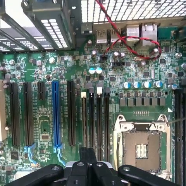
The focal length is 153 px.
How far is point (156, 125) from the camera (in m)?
0.204
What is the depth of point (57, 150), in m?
0.209
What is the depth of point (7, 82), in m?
0.214
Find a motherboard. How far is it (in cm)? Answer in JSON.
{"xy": [47, 128], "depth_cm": 22.1}
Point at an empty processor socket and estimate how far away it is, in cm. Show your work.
Position in the image: (143, 145)
Endpoints: (113, 146), (170, 146)
Span in the image = 170 − 113 = 57 px
Real span ≈ 7.8 cm
Distance from the camera = focal length × real span / span in the image = 153 × 7.8 / 57 = 20.9 cm
